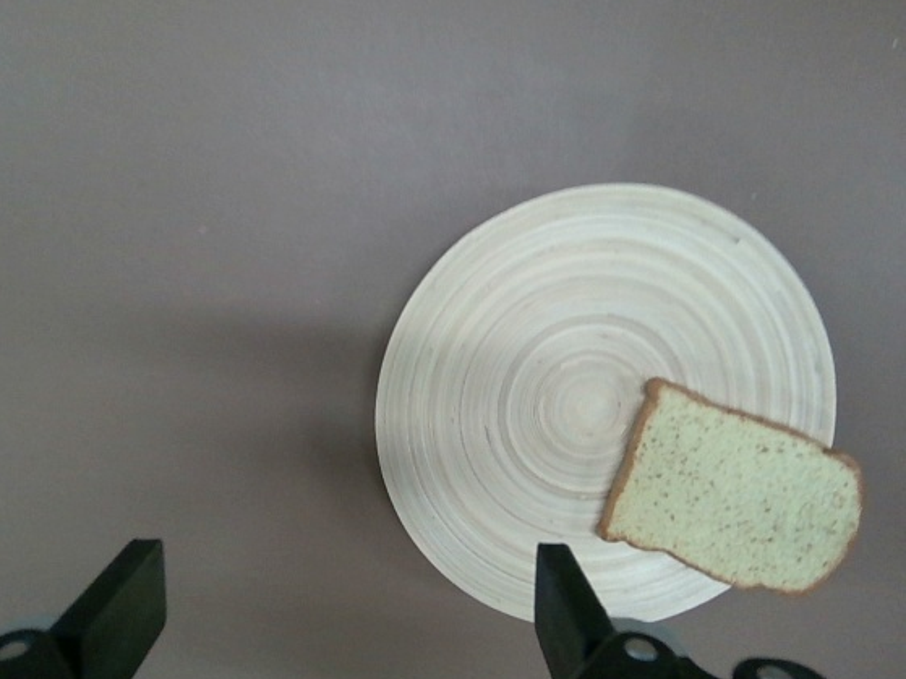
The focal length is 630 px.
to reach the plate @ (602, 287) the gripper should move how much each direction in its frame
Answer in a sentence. Move the gripper 15 cm right, 6 cm up and 25 cm forward.
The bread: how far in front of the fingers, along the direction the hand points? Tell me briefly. About 23 cm, forward only.
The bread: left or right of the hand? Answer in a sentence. It's right for the bread.
